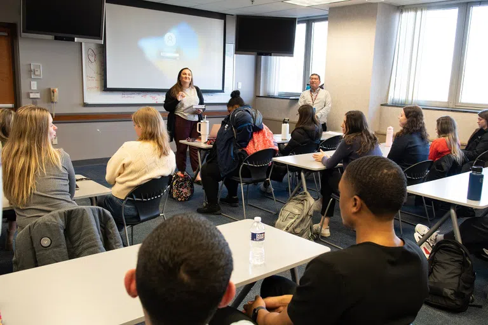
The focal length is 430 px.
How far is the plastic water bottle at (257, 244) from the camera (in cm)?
172.3
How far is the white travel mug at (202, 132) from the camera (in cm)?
484.0
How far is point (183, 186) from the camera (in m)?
4.930
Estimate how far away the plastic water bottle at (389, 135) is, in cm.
506.6
